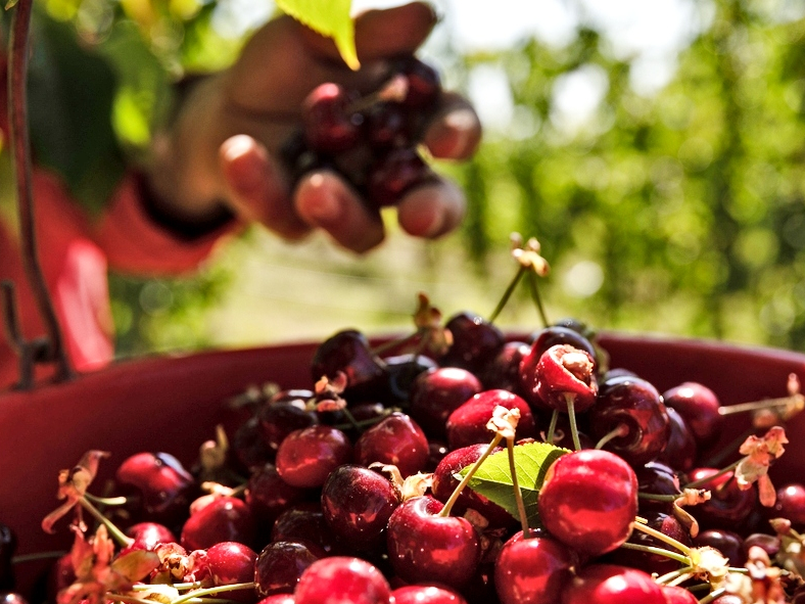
**Question:** How far does the cherry stem at (468, 476) lie from the point of view of this shot in cm? Just the number.
**Answer:** 28.3

**Question:** In the real world, how wide is the cherry stem at (468, 476) in cm? Just the number.
**Answer:** 0.2

